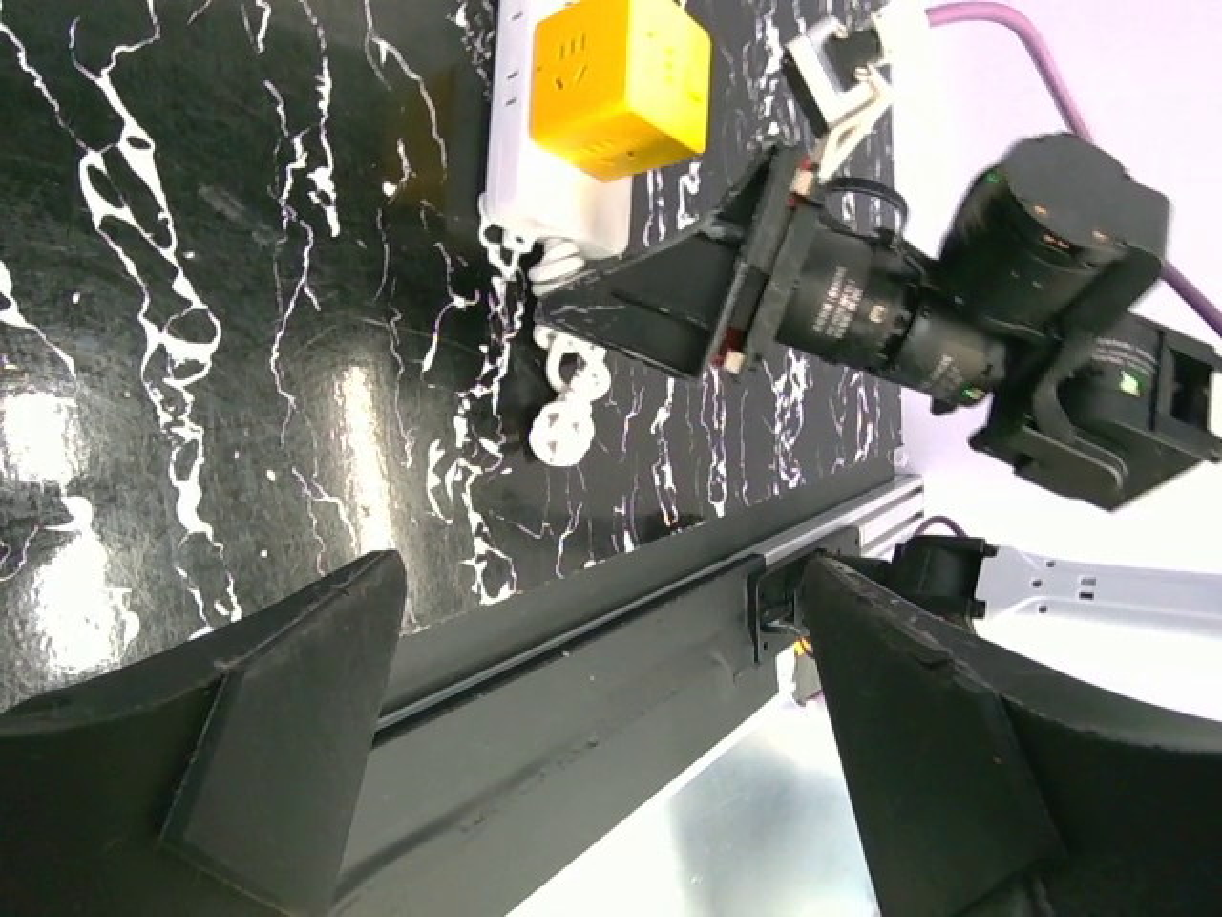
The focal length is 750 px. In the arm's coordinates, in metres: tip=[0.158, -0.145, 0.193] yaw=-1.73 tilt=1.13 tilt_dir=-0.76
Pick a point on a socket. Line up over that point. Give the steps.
Socket: at (541, 199)
Spot straight below the gripper: (210, 505)
Offset right in the picture: about 0.136 m
Offset up in the picture: about 0.139 m
Picture right, in the arm's axes = (cos(yaw), sin(yaw)) = (cos(-1.73), sin(-1.73)) = (-0.159, -0.987)
Picture up, in the arm's axes = (-sin(yaw), cos(yaw)) = (0.987, -0.159)
Move = offset right * picture right + offset up * picture up = 0.136 * (-0.159, -0.987) + 0.139 * (0.987, -0.159) = (0.116, -0.156) m
Target = tip + move = (0.158, -0.145) + (0.116, -0.156) = (0.274, -0.301) m
Length of the move = sqrt(0.116^2 + (-0.156)^2) = 0.194 m
Lined up already (within 0.02 m)? 0.194 >= 0.02, so no
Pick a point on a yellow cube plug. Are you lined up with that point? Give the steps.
Yellow cube plug: at (621, 65)
Spot straight below the gripper: (210, 505)
Offset right in the picture: about 0.126 m
Offset up in the picture: about 0.181 m
Picture right, in the arm's axes = (cos(yaw), sin(yaw)) = (cos(-1.73), sin(-1.73)) = (-0.159, -0.987)
Picture up, in the arm's axes = (-sin(yaw), cos(yaw)) = (0.987, -0.159)
Move = offset right * picture right + offset up * picture up = 0.126 * (-0.159, -0.987) + 0.181 * (0.987, -0.159) = (0.159, -0.153) m
Target = tip + move = (0.158, -0.145) + (0.159, -0.153) = (0.317, -0.298) m
Length of the move = sqrt(0.159^2 + (-0.153)^2) = 0.221 m
Lined up (within 0.02 m)? 0.221 >= 0.02, so no
